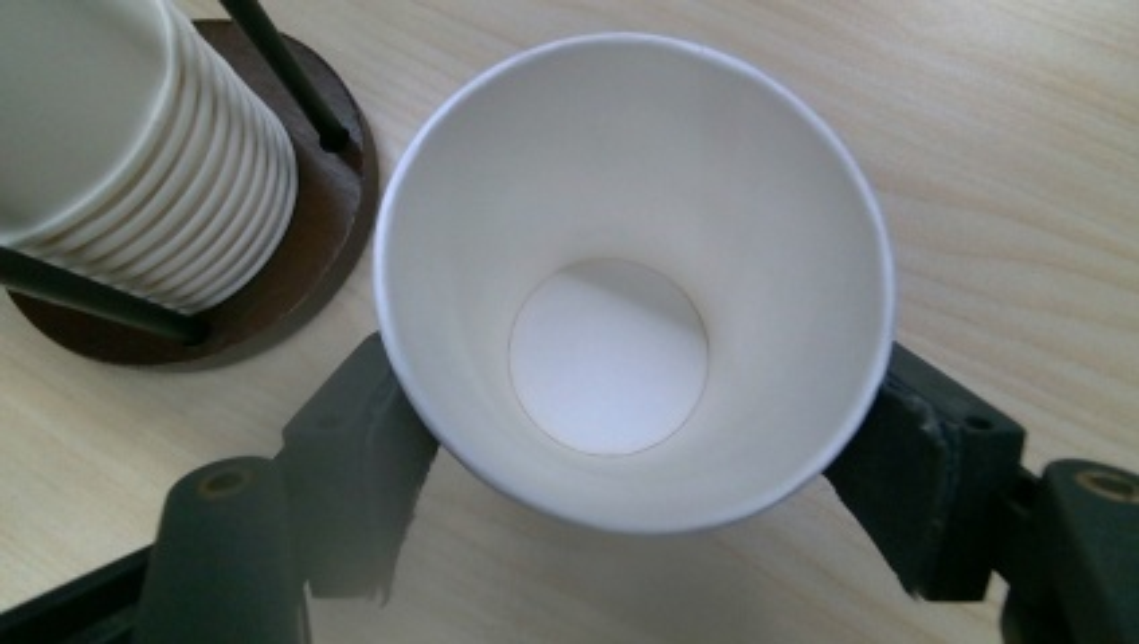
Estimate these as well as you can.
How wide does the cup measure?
6.2 cm
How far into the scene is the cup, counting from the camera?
10.4 cm
